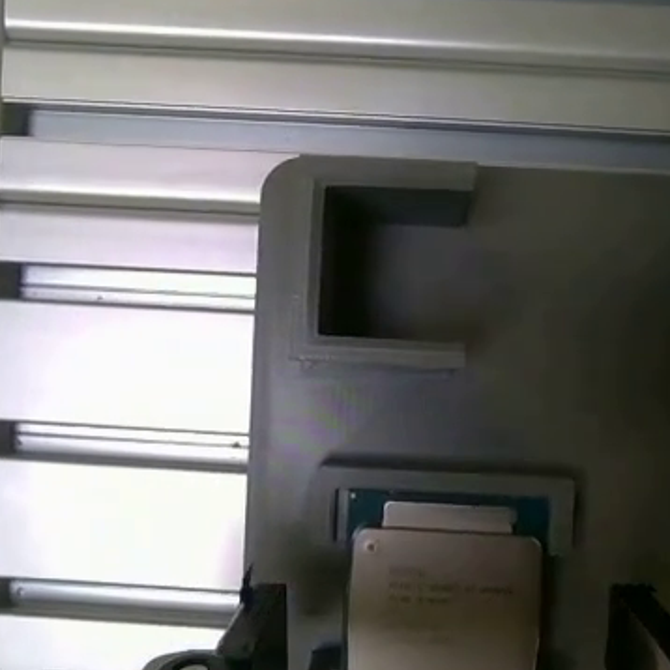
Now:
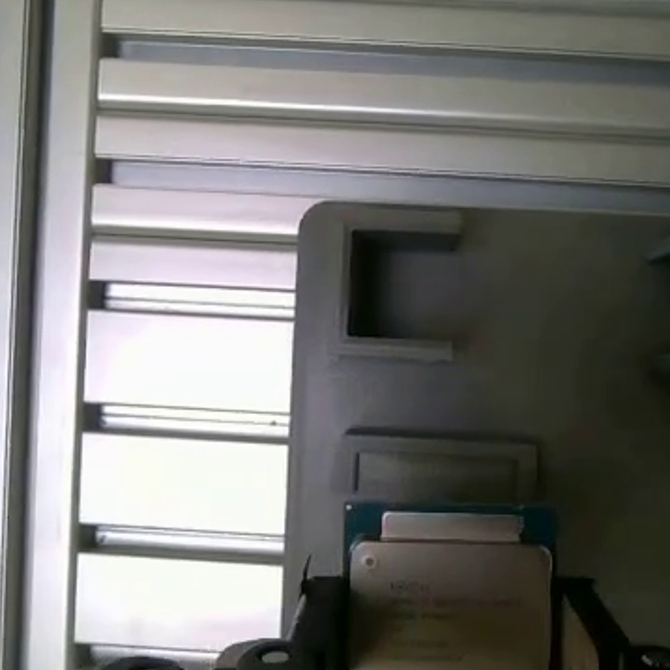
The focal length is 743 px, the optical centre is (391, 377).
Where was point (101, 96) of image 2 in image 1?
[10, 22]
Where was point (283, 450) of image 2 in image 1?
[242, 481]
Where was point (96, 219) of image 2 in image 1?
[3, 183]
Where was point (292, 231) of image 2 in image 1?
[254, 197]
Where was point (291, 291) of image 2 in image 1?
[252, 275]
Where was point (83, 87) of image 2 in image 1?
out of view
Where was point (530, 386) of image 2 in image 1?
[564, 400]
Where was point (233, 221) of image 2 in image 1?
[178, 186]
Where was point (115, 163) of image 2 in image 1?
[28, 110]
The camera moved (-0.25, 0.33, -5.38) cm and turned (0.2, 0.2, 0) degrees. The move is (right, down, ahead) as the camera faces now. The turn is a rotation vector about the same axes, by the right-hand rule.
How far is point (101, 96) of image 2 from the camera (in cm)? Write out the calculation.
Match in image 1: (10, 22)
Lens distortion: small
With the camera's turn undone = (10, 22) rotated by (-0.2, -0.2, 0) degrees = (7, 25)
Disparity in x = 7 − 101 = -94 px
Pixels from centre = 7 − 391 = -384 px
Depth = (focal length × move right − pixels from centre × move ahead) ÷ disparity = (743 × (-0.25) − (-384) × (-5.38)) ÷ (-94) = (-185.75 − 2065.92) ÷ (-94) = -2251.67 ÷ (-94) = 24.0 cm
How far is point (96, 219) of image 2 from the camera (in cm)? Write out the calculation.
Match in image 1: (3, 183)
Lens distortion: small
With the camera's turn undone = (3, 183) rotated by (-0.2, -0.2, 0) degrees = (0, 185)
Disparity in x = 0 − 96 = -96 px
Pixels from centre = 0 − 391 = -391 px
Depth = (focal length × move right − pixels from centre × move ahead) ÷ disparity = (743 × (-0.25) − (-391) × (-5.38)) ÷ (-96) = (-185.75 − 2103.58) ÷ (-96) = -2289.33 ÷ (-96) = 23.8 cm
